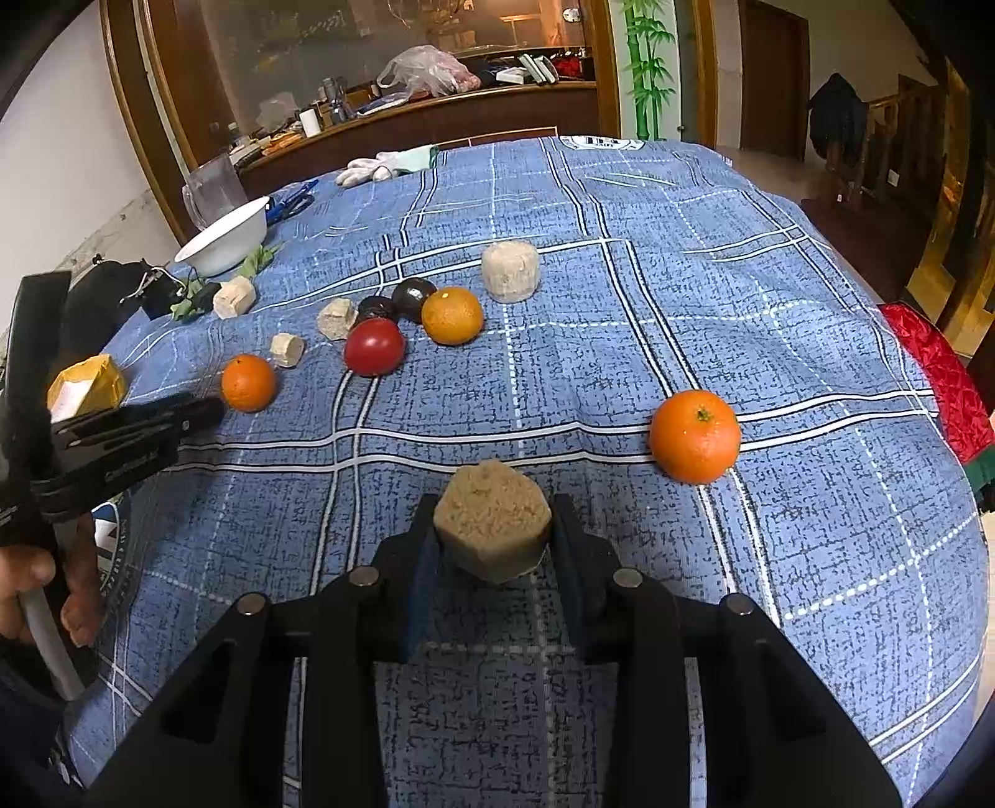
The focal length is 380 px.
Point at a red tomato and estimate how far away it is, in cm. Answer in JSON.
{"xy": [374, 346], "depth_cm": 18.3}
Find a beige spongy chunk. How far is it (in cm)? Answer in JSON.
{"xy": [492, 514], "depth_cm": 10.1}
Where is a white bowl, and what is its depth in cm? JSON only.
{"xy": [236, 234], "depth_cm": 34.1}
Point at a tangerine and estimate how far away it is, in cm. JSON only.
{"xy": [696, 436], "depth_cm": 11.6}
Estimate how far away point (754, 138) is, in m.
2.593
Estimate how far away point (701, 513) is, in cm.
12.2
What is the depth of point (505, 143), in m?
0.466
